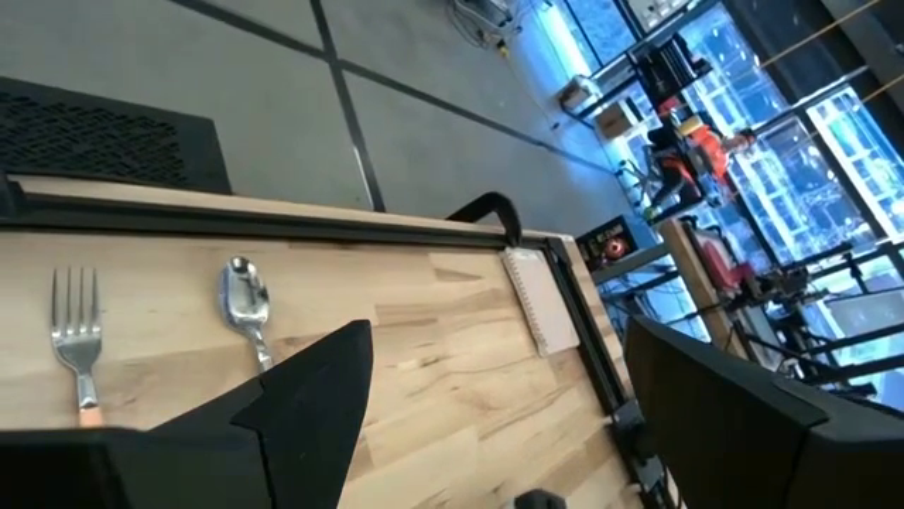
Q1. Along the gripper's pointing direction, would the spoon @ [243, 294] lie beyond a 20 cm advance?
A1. Yes

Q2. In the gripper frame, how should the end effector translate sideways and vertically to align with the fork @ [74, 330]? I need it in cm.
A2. Left by 26.1 cm, down by 8.9 cm

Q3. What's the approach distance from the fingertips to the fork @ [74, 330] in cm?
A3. 16.5 cm

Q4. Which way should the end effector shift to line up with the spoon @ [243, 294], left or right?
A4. Left

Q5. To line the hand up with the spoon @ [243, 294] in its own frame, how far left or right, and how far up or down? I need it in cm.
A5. Left by 18.6 cm, down by 10.0 cm

